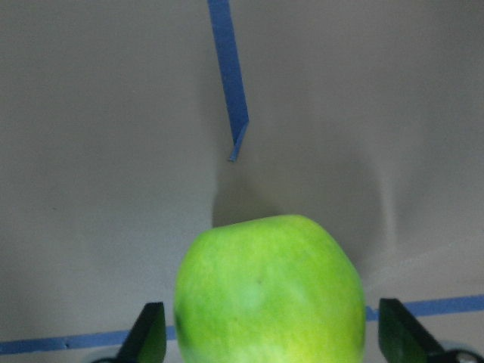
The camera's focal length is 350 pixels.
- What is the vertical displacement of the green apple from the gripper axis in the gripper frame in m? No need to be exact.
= up: 0.02
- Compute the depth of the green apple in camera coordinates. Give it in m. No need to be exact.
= 0.13
